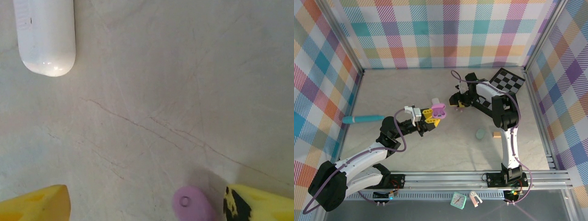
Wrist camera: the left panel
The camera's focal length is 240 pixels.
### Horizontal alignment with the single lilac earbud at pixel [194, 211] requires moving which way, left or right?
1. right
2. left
1

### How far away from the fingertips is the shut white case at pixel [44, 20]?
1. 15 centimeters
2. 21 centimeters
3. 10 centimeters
3

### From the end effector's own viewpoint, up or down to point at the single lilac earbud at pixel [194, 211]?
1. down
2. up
1

